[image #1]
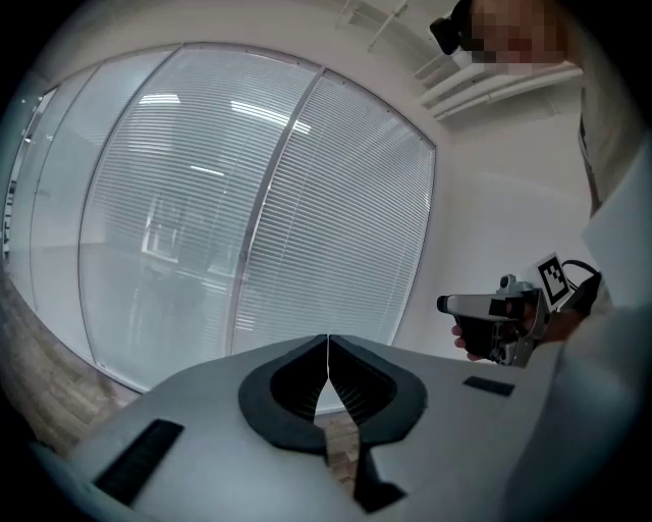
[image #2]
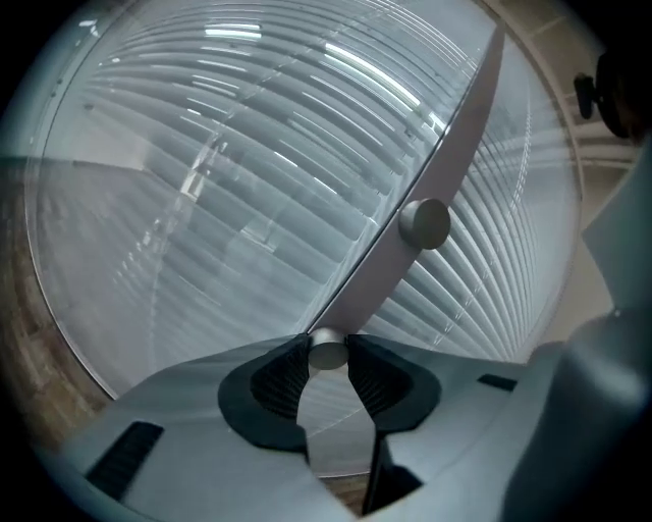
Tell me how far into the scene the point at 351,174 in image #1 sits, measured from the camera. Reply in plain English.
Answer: The camera is 0.81m from the point at 351,174 in image #1.
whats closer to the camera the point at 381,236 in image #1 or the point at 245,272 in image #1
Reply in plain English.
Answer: The point at 245,272 in image #1, it seems.
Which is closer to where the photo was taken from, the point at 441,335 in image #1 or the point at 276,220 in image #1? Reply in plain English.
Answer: The point at 276,220 in image #1 is closer to the camera.
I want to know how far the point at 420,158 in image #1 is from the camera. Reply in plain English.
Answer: I'd say 0.99m.
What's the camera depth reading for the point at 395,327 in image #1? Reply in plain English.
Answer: Close to 1.10m.
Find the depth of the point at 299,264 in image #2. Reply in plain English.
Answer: Estimated at 0.11m.
